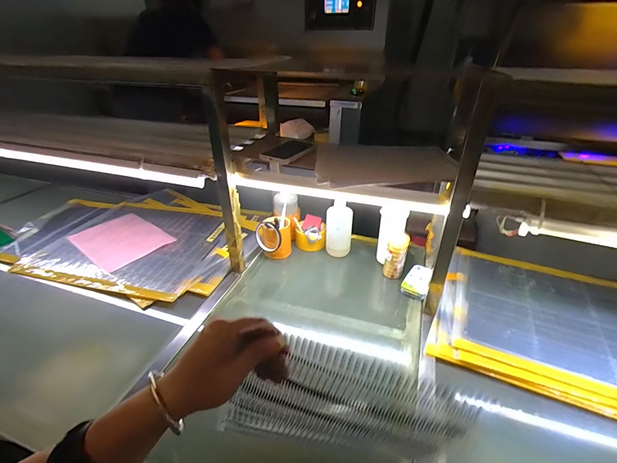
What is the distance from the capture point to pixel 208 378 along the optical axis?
0.286 m

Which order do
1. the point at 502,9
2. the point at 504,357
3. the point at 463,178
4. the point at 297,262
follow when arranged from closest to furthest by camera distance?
the point at 463,178 < the point at 504,357 < the point at 297,262 < the point at 502,9

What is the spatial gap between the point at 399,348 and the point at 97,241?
852 mm

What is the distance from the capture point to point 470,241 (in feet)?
4.647

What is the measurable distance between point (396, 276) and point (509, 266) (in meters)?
0.338

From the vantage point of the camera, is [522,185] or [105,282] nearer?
[522,185]

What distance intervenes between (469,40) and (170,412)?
2.231 metres

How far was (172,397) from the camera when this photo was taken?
0.919 feet

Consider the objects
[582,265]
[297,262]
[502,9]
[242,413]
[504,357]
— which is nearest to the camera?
[242,413]

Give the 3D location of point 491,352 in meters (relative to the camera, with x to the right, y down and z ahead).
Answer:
(0.368, 0.242, 0.638)

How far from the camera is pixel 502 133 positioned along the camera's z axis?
1.538 metres

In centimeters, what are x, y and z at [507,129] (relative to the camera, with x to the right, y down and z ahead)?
(95.5, -48.9, 152.4)

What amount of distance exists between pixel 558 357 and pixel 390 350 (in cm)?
33.0

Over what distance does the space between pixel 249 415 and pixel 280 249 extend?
0.554 metres

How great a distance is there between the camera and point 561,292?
805 millimetres

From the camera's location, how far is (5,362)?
0.704 m

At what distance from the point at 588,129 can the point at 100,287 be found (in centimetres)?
190.3

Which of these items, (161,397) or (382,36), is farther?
(382,36)

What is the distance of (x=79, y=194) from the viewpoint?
1.235 meters

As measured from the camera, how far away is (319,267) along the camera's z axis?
0.987 meters

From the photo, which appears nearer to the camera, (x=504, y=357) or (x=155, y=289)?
(x=504, y=357)

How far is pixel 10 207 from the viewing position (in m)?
1.091

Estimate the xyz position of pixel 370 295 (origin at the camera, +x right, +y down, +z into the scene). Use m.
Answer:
(0.179, 0.186, 0.916)
